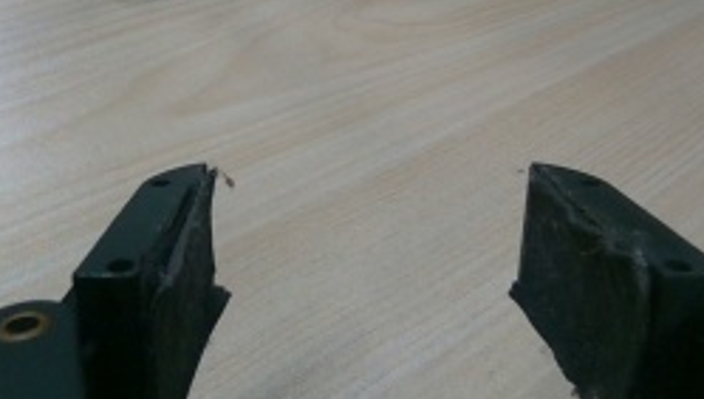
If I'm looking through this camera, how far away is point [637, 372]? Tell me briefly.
That's 7.4 cm.
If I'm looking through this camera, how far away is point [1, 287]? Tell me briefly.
That's 13.4 cm.
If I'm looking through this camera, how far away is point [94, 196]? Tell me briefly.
That's 15.6 cm.
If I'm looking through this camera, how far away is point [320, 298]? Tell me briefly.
That's 14.3 cm.
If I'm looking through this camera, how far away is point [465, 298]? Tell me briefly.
That's 14.8 cm.
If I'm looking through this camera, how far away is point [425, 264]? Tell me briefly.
That's 15.4 cm.
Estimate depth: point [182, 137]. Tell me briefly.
I'd estimate 17.5 cm.
